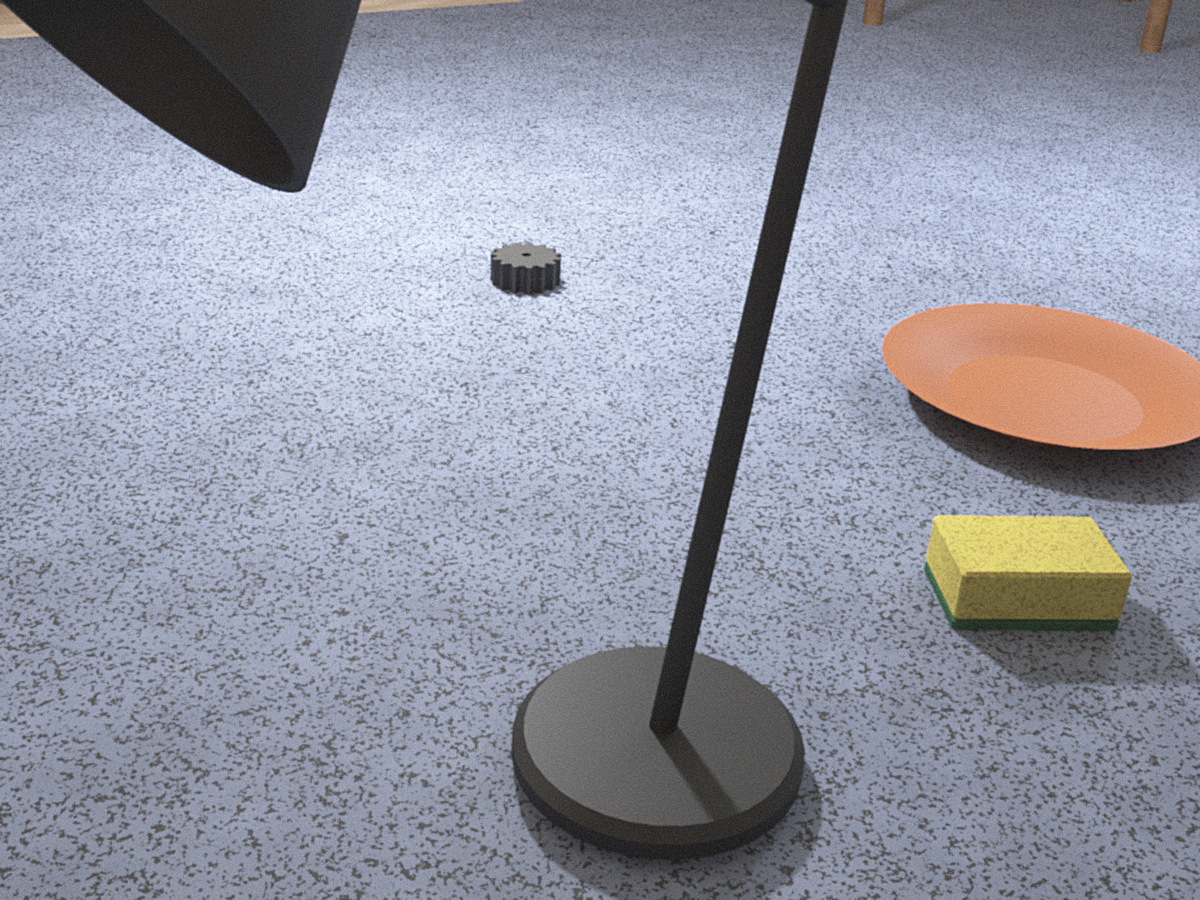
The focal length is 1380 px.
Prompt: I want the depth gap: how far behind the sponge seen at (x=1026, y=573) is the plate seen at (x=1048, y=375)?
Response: Around 27.4 cm deeper.

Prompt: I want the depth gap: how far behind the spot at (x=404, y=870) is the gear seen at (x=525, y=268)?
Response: Around 49.9 cm deeper.

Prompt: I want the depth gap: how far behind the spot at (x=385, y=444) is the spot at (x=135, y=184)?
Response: Around 38.8 cm deeper.

